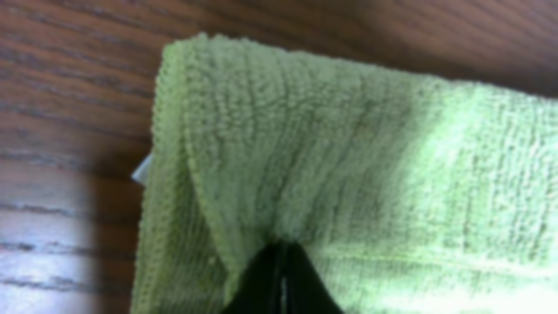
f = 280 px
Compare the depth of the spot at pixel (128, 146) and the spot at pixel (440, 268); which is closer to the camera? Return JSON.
{"answer": "spot at pixel (128, 146)"}
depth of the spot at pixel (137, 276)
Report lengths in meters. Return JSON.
{"answer_m": 0.081}
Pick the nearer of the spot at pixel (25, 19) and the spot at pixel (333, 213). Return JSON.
{"answer": "spot at pixel (25, 19)"}
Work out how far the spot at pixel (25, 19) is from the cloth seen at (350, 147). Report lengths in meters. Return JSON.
{"answer_m": 0.093}
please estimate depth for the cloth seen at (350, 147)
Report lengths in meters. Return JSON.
{"answer_m": 0.092}
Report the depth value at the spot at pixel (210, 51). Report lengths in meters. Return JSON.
{"answer_m": 0.075}
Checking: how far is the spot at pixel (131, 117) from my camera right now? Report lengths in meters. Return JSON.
{"answer_m": 0.080}
